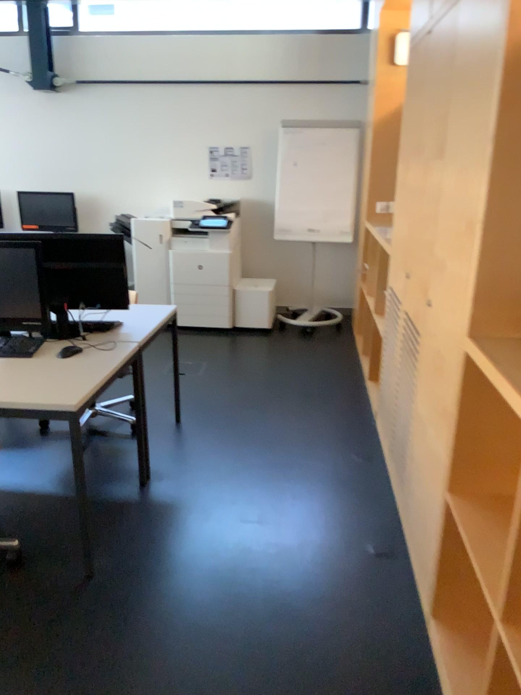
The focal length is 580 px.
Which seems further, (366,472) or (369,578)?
(366,472)

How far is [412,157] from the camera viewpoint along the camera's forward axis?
2752mm

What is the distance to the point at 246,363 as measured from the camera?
458 centimetres

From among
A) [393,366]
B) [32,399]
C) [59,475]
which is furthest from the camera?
[393,366]

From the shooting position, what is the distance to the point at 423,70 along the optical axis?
8.13ft

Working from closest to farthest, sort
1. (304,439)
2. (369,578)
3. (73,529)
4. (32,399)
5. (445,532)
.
(445,532) → (32,399) → (369,578) → (73,529) → (304,439)

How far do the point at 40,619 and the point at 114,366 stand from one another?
947 millimetres

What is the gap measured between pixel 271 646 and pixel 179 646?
12.0 inches

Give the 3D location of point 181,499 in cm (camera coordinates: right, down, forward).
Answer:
(-37, 75, 271)

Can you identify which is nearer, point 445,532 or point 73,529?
point 445,532

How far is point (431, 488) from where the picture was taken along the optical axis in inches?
79.3

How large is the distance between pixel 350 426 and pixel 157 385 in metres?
1.45

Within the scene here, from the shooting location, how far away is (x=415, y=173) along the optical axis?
266 cm

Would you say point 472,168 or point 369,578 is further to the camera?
point 369,578

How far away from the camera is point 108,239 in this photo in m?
2.75

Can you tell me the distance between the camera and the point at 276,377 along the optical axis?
4.30m

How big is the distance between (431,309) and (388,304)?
1.17 metres

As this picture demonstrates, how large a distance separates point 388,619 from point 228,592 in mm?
583

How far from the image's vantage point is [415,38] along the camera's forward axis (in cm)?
271

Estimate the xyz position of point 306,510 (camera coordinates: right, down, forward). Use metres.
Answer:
(0.22, 0.78, 2.64)

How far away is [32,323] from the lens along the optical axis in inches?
101

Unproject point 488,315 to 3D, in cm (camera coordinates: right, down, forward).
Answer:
(63, -7, 158)

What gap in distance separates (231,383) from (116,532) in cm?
183
